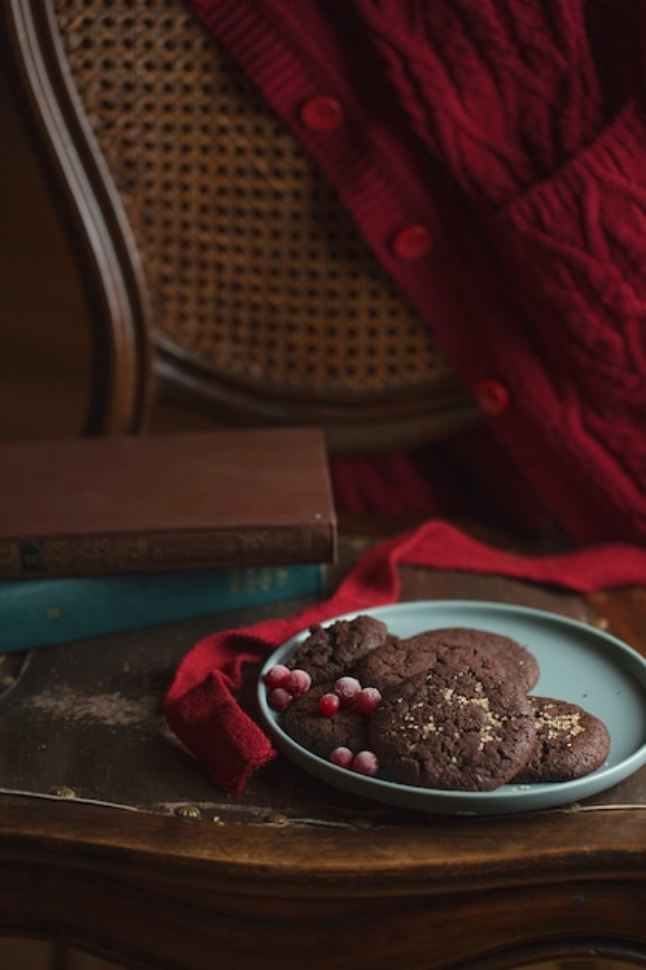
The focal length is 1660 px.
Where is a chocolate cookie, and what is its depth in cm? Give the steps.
Location: (445, 642)
Opposite edges: (358, 662), (530, 653)
Apparent size = √((530 − 358)² + (662 − 653)²) = 172 px
Actual size ≈ 8.5 cm
Depth = focal length × actual size ÷ apparent size = 1660 × 8.5 ÷ 172 = 82.0 cm
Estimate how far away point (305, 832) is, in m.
0.740
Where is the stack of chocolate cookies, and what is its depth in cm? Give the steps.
Location: (442, 708)
Opposite edges: (290, 665), (609, 749)
Apparent size = √((609 − 290)² + (749 − 665)²) = 330 px
Actual size ≈ 15.2 cm
Depth = focal length × actual size ÷ apparent size = 1660 × 15.2 ÷ 330 = 76.5 cm
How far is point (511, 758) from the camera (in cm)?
73.3
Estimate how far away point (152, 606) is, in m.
0.923
